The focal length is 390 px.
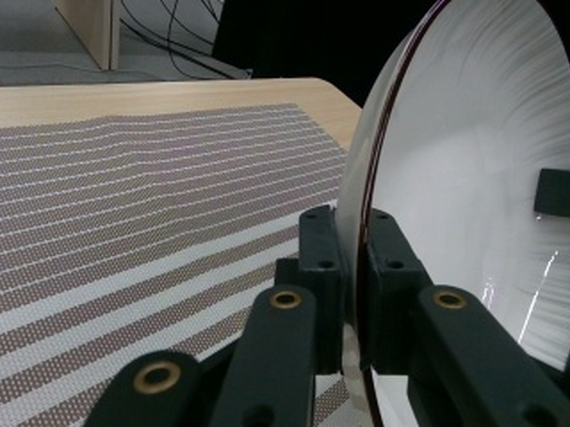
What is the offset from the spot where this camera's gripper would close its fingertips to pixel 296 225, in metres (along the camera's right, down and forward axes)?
(-0.008, 0.002, 0.206)

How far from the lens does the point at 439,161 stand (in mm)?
166

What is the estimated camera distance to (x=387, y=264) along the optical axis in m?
0.077

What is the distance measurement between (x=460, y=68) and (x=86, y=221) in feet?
0.771

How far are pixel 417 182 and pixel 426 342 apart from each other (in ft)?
0.353

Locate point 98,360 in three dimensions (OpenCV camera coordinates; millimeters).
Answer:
(-94, 74, 202)

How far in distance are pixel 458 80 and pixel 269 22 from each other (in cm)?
137.1

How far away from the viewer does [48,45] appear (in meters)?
1.644

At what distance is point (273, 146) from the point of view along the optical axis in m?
0.389

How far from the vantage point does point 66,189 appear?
10.74 inches

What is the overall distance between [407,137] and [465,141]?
0.044 metres

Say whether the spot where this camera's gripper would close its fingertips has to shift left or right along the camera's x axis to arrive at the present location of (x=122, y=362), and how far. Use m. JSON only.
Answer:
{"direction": "left", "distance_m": 0.102}

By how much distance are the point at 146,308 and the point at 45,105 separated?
8.09 inches

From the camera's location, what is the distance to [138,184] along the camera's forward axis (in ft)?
0.973

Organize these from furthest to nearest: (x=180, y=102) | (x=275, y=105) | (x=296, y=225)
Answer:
(x=275, y=105), (x=180, y=102), (x=296, y=225)

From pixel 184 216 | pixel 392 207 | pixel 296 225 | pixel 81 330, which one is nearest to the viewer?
pixel 392 207

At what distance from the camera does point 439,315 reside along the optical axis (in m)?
0.063

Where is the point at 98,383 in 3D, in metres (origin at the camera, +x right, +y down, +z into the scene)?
(-0.091, 0.083, 0.195)

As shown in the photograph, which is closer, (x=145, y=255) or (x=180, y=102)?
(x=145, y=255)

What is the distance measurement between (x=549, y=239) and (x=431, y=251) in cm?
7.2

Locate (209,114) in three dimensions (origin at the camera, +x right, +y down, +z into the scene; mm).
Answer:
(-75, -99, 392)

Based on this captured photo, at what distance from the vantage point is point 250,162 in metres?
0.358

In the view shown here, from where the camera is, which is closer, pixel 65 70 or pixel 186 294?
pixel 186 294

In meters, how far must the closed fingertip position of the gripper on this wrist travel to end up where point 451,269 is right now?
0.078

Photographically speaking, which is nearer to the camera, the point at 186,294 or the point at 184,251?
the point at 186,294

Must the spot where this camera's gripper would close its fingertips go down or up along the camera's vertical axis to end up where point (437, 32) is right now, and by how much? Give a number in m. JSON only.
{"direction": "up", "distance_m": 0.065}

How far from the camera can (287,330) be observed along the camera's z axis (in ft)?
0.201
